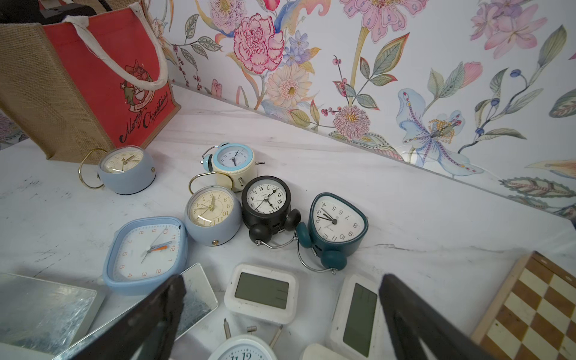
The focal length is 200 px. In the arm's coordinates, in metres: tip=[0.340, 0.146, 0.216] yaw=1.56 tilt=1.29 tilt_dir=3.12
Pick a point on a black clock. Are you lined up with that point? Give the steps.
Black clock: pixel (266, 198)
Going straight down, the gripper lands at: (275, 358)
Error right in the image: about -0.021 m
Error up in the image: about 0.183 m
Image right, in the arm's axes = (cos(yaw), sin(yaw)) = (cos(1.56), sin(1.56)) = (0.011, 1.000)
Image up, in the arm's axes = (-sin(yaw), cos(yaw)) = (-1.000, 0.011)
Move = error right * image right + error up * image up = -0.021 * (0.011, 1.000) + 0.183 * (-1.000, 0.011) = (-0.183, -0.019) m
Goal = tip + move = (0.340, 0.146) + (-0.183, -0.019) = (0.157, 0.127) m
Length of the move = sqrt((-0.183)^2 + (-0.019)^2) = 0.184 m
Lined up (within 0.02 m)? 0.184 >= 0.02, so no
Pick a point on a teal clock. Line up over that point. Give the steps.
Teal clock: pixel (335, 218)
Going straight down, the gripper lands at: (275, 358)
Error right in the image: about 0.084 m
Error up in the image: about 0.143 m
Image right, in the arm's axes = (cos(yaw), sin(yaw)) = (cos(1.56), sin(1.56)) = (0.011, 1.000)
Image up, in the arm's axes = (-sin(yaw), cos(yaw)) = (-1.000, 0.011)
Move = error right * image right + error up * image up = 0.084 * (0.011, 1.000) + 0.143 * (-1.000, 0.011) = (-0.142, 0.086) m
Goal = tip + move = (0.340, 0.146) + (-0.142, 0.086) = (0.198, 0.232) m
Length of the move = sqrt((-0.142)^2 + 0.086^2) = 0.166 m
Lined up before the move (within 0.02 m)? 0.166 >= 0.02, so no
